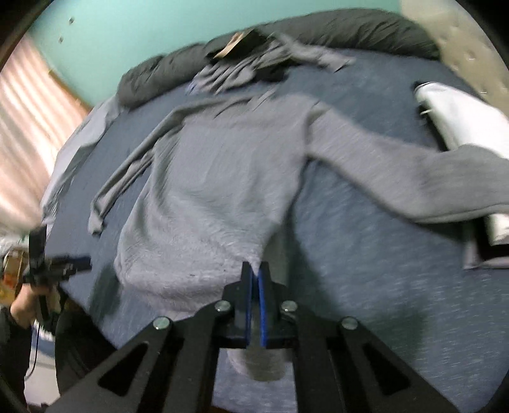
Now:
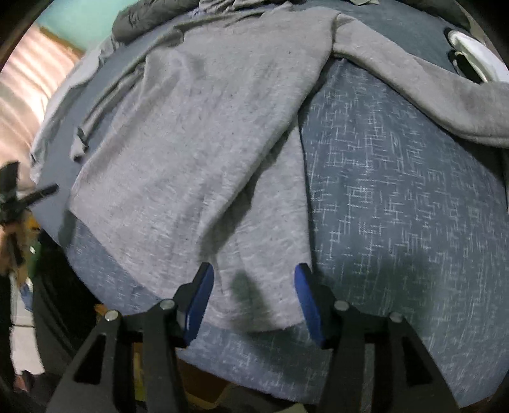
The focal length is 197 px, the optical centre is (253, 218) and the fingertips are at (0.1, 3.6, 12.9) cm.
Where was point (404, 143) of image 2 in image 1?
[361, 238]
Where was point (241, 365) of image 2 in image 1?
[244, 399]
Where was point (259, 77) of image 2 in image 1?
[250, 187]
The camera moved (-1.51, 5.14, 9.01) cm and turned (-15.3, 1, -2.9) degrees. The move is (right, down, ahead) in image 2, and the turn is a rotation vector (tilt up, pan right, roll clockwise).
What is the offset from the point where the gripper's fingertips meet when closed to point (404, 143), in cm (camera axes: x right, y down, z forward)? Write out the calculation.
Same point in image 1: (361, 238)
Lens distortion: too large to triangulate
Depth ≈ 14.4 cm
Right of the camera ≈ 15.4 cm
Down from the camera ≈ -7.7 cm
Offset = (right, down, depth) − fingertips = (15.4, -7.7, 14.4) − (0.1, 3.6, 12.9) = (15.3, -11.3, 1.5) cm
Would the fingertips close on that exact spot? no
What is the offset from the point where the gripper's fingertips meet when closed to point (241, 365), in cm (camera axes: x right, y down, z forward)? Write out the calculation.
Same point in image 1: (244, 399)
Lens distortion: too large to triangulate
Depth ≈ 13.9 cm
Right of the camera ≈ -1.1 cm
Down from the camera ≈ 13.1 cm
Offset = (right, down, depth) − fingertips = (-1.1, 13.1, 13.9) − (0.1, 3.6, 12.9) = (-1.2, 9.5, 1.0) cm
Would the fingertips close on that exact spot? no
